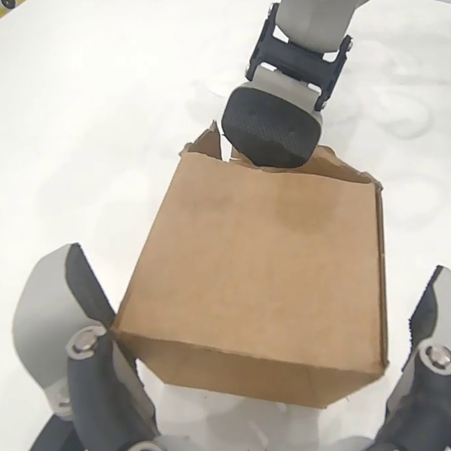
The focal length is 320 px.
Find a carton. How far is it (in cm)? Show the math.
Position in the image: (268, 243)
Edge pixels: (144, 245), (385, 291)
Size in pixels = sqrt((385 - 144)^2 + (291 - 245)^2) = 245 px
True size ≈ 8.1 cm
Depth = focal length * true size / size in pixels = 320 * 8.1 / 245 = 10.6 cm
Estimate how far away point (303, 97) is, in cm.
18.1
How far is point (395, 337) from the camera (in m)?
0.179
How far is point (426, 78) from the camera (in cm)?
33.2
